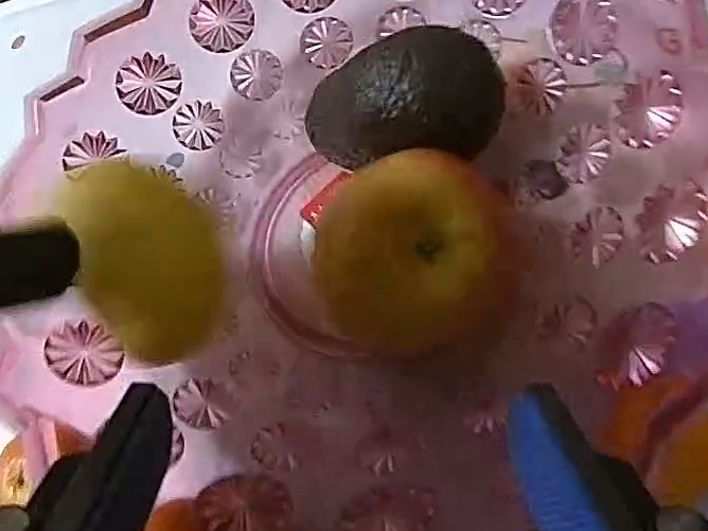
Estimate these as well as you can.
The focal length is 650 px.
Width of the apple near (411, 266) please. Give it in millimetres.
about 61 mm
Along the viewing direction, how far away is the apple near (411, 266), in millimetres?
about 187 mm
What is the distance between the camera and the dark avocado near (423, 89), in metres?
about 0.21 m
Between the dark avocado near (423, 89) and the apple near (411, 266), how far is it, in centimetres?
about 6 cm
